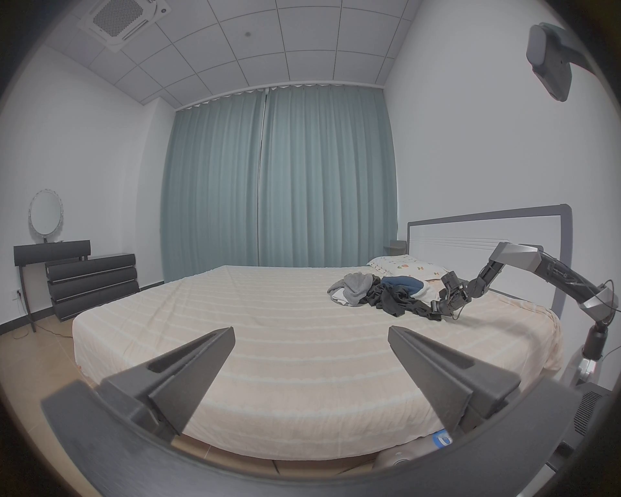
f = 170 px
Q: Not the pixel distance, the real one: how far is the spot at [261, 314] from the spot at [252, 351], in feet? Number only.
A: 0.8
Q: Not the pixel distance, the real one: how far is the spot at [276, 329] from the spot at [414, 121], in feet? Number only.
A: 6.9
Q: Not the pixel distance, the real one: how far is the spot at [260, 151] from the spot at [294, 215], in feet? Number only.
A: 3.1
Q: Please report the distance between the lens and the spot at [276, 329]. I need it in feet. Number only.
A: 1.7
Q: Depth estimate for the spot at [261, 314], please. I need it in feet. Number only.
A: 2.1
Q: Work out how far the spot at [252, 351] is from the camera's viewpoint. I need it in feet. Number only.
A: 1.3
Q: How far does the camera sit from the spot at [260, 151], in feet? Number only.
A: 6.2
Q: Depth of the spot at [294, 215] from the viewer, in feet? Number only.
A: 6.3
